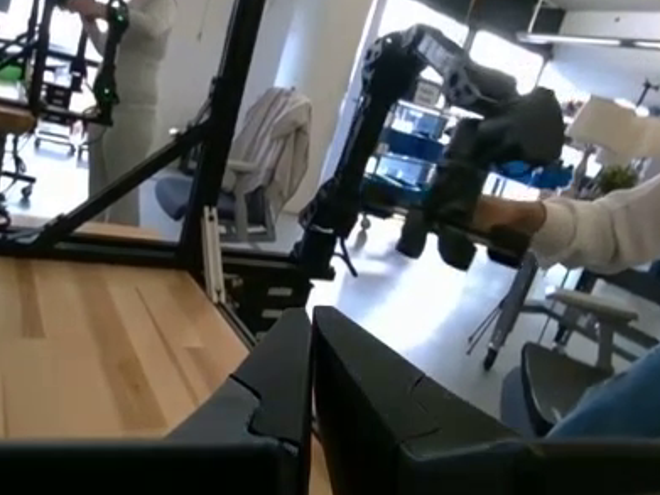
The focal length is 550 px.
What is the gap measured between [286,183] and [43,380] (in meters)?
2.57

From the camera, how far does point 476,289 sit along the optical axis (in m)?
4.70

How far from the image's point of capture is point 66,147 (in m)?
3.49

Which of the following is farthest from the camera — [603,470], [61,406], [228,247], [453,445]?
[228,247]

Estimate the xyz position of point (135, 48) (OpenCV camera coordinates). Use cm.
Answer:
(-72.9, -74.9, 195.8)

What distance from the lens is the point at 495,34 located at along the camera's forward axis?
18.228 ft

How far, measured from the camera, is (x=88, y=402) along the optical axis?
0.47m

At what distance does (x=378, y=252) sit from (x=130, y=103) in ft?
10.46

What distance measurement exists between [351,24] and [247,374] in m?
4.73

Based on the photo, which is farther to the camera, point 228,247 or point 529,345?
point 529,345

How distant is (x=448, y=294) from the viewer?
4335mm

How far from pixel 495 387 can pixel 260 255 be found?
242.0 centimetres

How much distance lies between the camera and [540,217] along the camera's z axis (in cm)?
72.8

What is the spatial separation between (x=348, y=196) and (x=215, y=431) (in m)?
0.91

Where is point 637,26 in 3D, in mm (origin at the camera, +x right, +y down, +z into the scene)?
(2783, -2031, 5335)

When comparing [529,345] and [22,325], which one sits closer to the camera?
[22,325]

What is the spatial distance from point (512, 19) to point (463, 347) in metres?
3.64

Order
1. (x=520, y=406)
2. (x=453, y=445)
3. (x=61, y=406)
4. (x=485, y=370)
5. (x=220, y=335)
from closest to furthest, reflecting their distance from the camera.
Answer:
(x=453, y=445)
(x=61, y=406)
(x=220, y=335)
(x=520, y=406)
(x=485, y=370)

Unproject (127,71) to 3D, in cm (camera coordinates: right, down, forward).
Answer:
(-76.9, -66.7, 197.8)

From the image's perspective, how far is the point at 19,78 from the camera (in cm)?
211.7

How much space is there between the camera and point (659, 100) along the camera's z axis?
5294 millimetres

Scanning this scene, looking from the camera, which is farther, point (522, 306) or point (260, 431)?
point (522, 306)

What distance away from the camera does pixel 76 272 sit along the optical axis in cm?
71.1
